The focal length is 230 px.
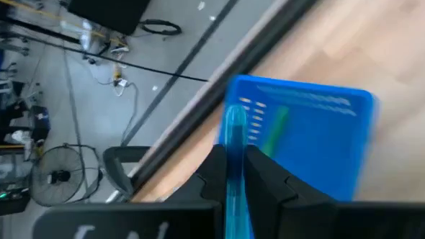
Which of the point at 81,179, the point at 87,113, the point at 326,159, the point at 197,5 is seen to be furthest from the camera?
the point at 87,113

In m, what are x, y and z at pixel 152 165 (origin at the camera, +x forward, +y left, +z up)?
(0.351, 0.089, -0.070)

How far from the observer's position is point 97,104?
101.49 inches

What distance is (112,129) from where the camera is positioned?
2293mm

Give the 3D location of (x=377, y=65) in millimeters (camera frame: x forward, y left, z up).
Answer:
(187, -135, 44)

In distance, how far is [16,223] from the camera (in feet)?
12.655

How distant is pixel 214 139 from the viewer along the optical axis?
0.956 feet

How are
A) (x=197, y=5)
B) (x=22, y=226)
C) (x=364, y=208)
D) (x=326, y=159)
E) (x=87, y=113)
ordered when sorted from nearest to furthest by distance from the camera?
1. (x=364, y=208)
2. (x=326, y=159)
3. (x=197, y=5)
4. (x=87, y=113)
5. (x=22, y=226)

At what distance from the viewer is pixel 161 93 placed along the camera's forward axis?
1.815 metres

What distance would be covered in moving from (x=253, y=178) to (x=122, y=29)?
91.45 inches

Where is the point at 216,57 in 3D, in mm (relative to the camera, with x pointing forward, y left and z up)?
(1463, -25, 392)

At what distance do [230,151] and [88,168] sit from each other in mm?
2793

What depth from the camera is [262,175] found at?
0.076 metres

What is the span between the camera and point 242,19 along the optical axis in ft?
4.459

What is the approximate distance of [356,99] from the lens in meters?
0.152

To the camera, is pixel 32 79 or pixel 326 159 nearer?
pixel 326 159

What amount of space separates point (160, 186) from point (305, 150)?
0.735 ft

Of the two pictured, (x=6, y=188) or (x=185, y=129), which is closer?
(x=185, y=129)

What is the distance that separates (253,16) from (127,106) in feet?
4.574

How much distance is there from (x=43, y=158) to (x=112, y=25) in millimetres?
1553

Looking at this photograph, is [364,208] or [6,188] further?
[6,188]

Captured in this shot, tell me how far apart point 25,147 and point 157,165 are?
4753 mm

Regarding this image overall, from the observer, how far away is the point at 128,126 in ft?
6.857
